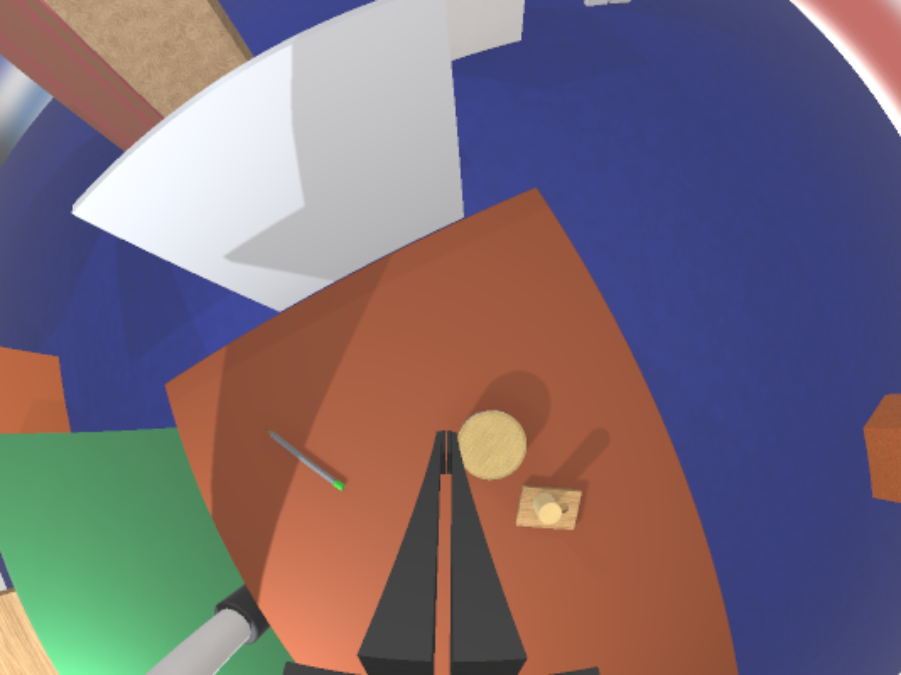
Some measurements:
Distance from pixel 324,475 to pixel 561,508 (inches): 12.5
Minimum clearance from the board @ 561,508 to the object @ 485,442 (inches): 1.1
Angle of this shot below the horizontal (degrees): 81
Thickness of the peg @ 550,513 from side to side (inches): 1.1
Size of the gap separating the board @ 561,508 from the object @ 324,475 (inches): 9.2
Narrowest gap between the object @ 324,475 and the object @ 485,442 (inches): 6.4
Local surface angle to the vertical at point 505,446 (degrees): 90
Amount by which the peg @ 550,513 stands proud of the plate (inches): 1.9
